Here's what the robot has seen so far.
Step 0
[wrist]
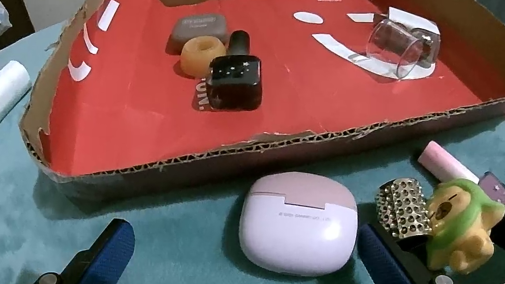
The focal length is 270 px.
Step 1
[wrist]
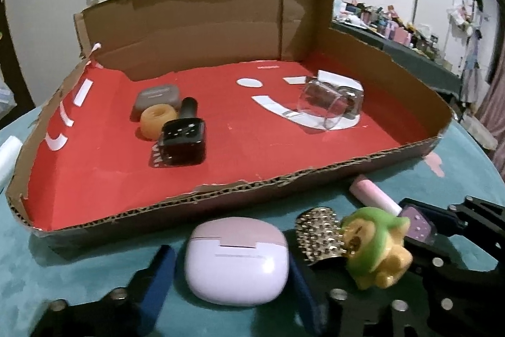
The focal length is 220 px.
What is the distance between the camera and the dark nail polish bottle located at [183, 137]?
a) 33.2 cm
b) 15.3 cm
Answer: b
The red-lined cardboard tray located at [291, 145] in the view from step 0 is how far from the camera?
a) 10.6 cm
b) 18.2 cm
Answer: a
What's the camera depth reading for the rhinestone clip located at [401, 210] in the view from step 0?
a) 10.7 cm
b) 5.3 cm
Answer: a
